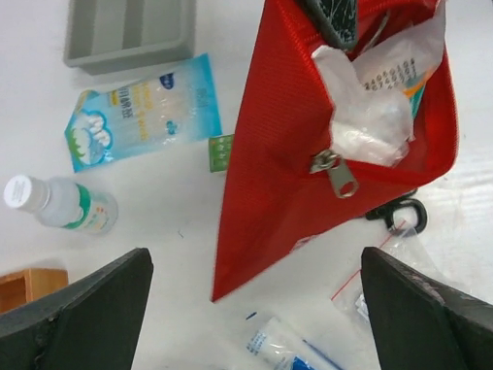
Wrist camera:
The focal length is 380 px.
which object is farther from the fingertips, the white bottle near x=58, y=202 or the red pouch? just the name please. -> white bottle
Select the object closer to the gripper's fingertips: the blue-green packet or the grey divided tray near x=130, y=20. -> blue-green packet
